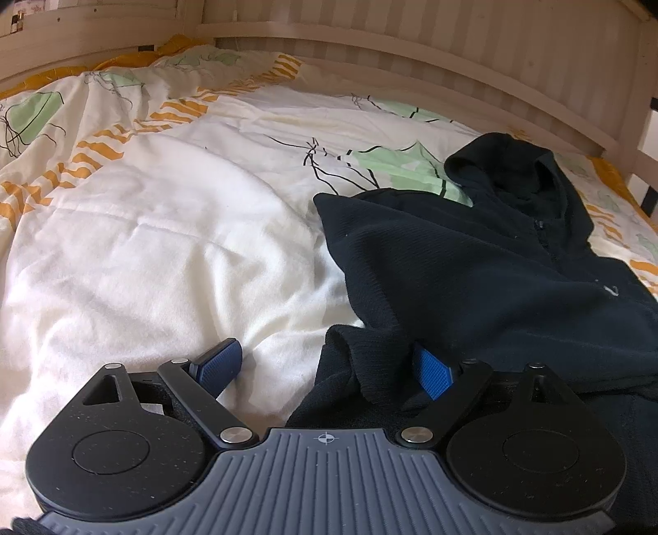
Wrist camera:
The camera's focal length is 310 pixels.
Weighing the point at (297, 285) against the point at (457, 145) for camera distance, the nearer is the point at (297, 285).
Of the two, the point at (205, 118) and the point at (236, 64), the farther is the point at (236, 64).
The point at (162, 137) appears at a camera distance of 29.3 cm.
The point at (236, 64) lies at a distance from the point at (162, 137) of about 68.9 cm.
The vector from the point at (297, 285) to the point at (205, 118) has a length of 40.3 cm.
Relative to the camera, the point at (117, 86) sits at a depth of 40.1 cm.
